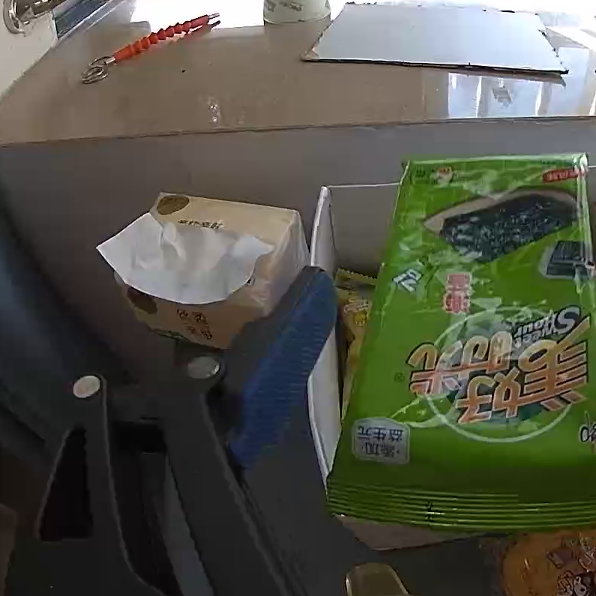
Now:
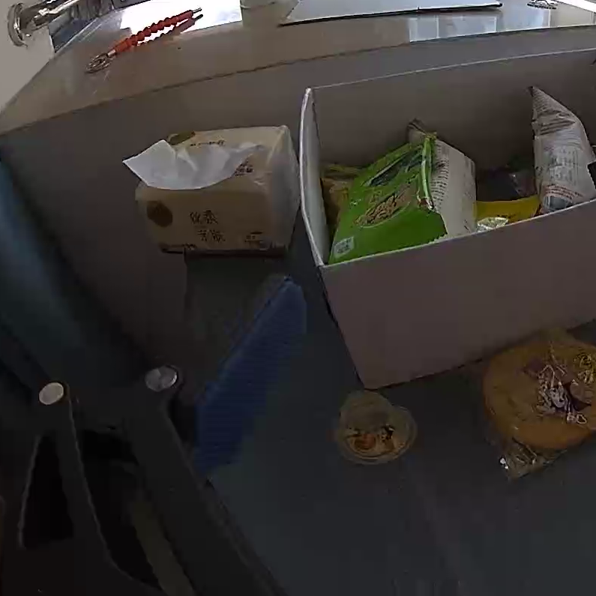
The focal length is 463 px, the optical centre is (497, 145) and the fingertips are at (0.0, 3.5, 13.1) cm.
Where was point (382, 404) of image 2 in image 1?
[392, 582]
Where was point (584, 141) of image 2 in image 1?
out of view
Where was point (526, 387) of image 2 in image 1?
[549, 576]
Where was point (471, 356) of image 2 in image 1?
[492, 530]
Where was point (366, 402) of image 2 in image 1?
[373, 578]
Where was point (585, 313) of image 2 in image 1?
out of view
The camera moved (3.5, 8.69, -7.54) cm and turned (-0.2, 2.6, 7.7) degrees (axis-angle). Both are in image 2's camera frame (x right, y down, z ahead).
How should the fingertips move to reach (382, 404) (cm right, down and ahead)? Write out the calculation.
In image 1: (392, 582)
Lens distortion: too large to triangulate
Depth by eye ~ 22.6 cm
Right of the camera ~ -6.5 cm
Down from the camera ~ 14.6 cm
From the fingertips = (right, down, depth) - fingertips = (-6.5, 14.6, 22.6) - (0.0, 3.5, 13.1) = (-6.5, 11.1, 9.5) cm
Between the fingers? no
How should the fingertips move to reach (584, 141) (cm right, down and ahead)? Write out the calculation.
In image 1: out of view, so can't triangulate
Depth by eye ~ 37.5 cm
Right of the camera = (x - centre x) * depth / focal length = (584 - 497) * 37.5 / 463 = 7.0 cm
Down from the camera = (y - centre y) * depth / focal length = (141 - 145) * 37.5 / 463 = -0.3 cm
From the fingertips = (right, down, depth) - fingertips = (7.0, -0.3, 37.5) - (0.0, 3.5, 13.1) = (7.0, -3.8, 24.4) cm
Between the fingers? no
